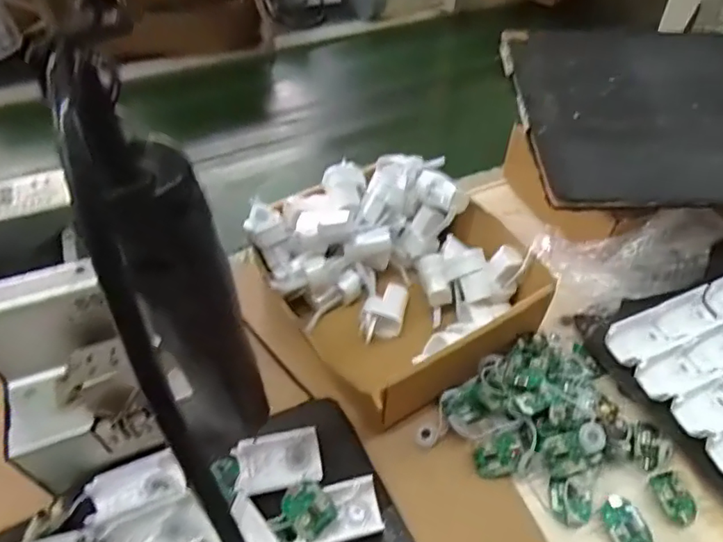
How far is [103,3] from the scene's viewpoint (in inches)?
32.84

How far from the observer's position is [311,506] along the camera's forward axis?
356 mm

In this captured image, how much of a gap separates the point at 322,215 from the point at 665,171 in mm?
300

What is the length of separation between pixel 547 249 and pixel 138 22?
0.687 meters

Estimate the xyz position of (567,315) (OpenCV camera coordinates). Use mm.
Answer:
(178, 39, 465)

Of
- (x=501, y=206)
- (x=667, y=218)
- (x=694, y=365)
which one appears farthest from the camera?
(x=501, y=206)

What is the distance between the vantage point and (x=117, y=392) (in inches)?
13.97

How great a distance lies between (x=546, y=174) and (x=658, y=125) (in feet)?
0.446

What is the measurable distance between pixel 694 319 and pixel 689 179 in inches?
4.77

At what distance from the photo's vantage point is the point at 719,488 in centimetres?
38.0

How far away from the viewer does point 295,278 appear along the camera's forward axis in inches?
18.54

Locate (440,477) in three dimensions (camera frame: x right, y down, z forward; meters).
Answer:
(0.058, 0.150, 0.395)

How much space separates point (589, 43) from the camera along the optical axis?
0.569 m

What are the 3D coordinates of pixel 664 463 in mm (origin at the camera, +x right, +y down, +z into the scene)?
(226, 143, 396)

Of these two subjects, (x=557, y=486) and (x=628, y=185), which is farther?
(x=628, y=185)

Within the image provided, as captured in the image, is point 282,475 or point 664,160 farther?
point 664,160

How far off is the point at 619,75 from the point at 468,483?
423 mm

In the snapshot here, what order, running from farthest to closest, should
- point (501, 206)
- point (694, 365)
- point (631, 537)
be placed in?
point (501, 206) > point (694, 365) > point (631, 537)

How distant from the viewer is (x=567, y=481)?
1.261 feet

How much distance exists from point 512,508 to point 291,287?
0.241m

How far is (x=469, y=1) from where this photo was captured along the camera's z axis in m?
0.963

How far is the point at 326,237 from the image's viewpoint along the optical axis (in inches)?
18.26

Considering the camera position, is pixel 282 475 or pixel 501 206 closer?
pixel 282 475
